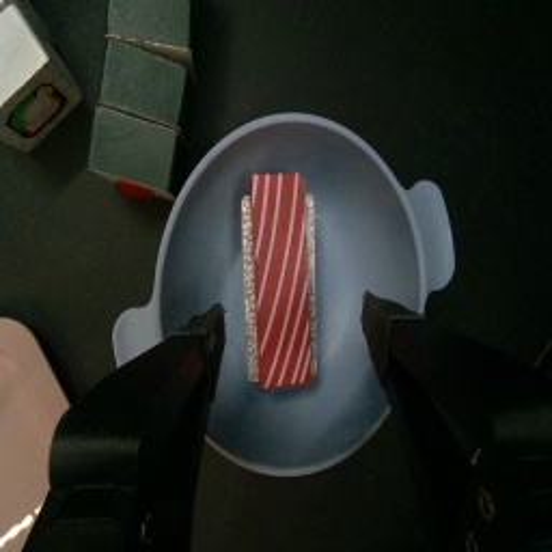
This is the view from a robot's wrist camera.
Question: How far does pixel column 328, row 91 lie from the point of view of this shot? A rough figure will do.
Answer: Its depth is about 18 centimeters.

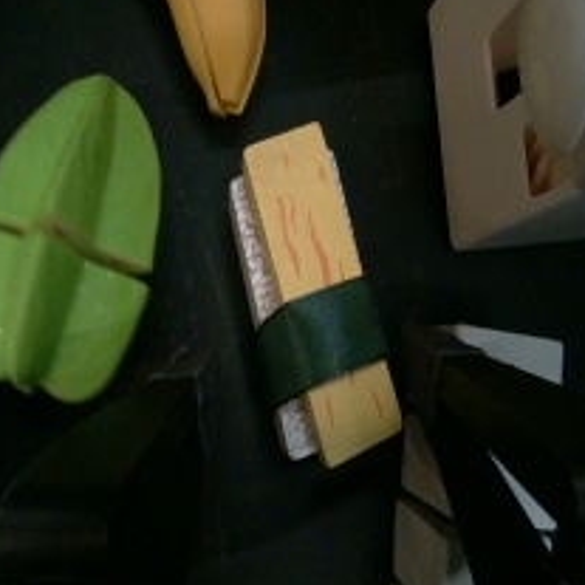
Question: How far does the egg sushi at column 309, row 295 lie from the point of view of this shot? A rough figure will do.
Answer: Its depth is about 13 centimeters.

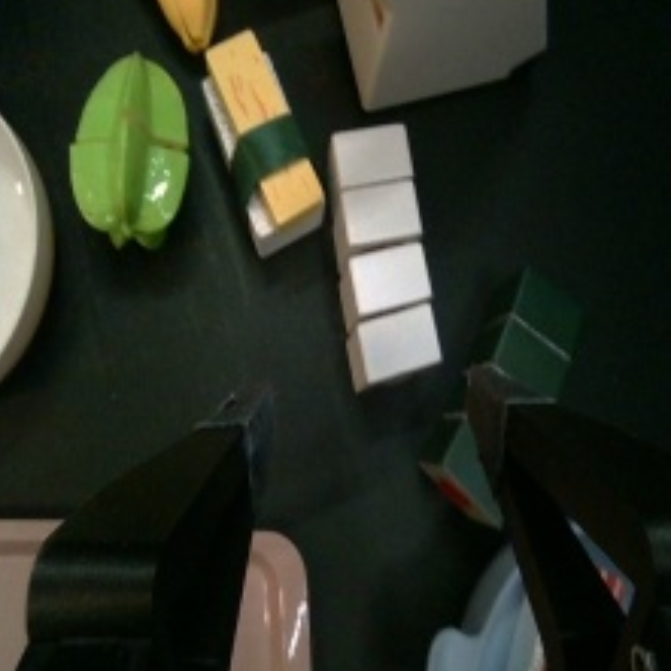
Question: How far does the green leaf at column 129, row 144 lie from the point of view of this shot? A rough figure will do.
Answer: Its depth is about 20 centimeters.

